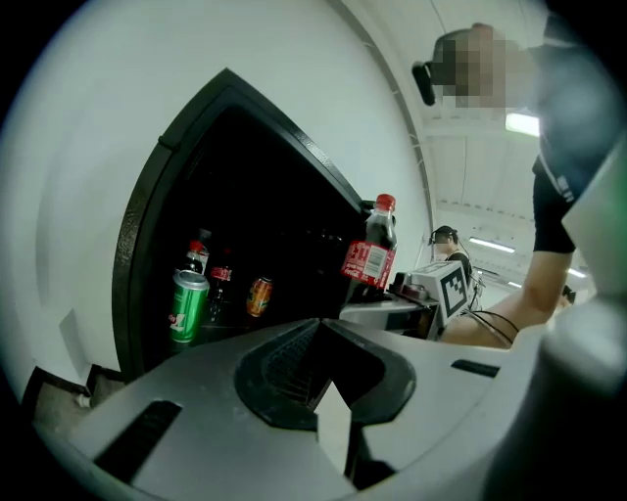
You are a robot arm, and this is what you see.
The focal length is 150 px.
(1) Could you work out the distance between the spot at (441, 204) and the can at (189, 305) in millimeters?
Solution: Roughly 3480 mm
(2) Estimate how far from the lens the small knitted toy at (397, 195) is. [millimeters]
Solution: There isn't a small knitted toy in this view.
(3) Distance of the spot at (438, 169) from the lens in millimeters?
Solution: Roughly 1674 mm
